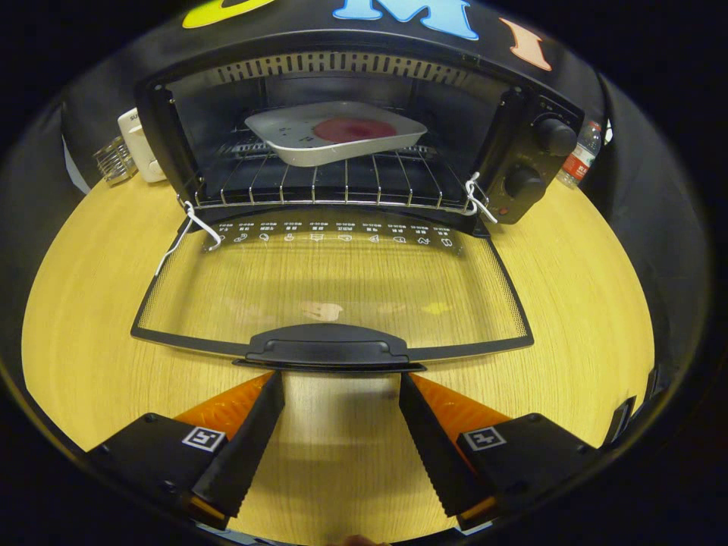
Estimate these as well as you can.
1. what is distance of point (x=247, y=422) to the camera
7.6 cm
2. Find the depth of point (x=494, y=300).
18.9 cm
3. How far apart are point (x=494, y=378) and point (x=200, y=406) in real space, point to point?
18.7 cm
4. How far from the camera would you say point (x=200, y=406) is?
8.0 cm
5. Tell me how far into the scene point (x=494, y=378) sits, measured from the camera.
14.4 cm
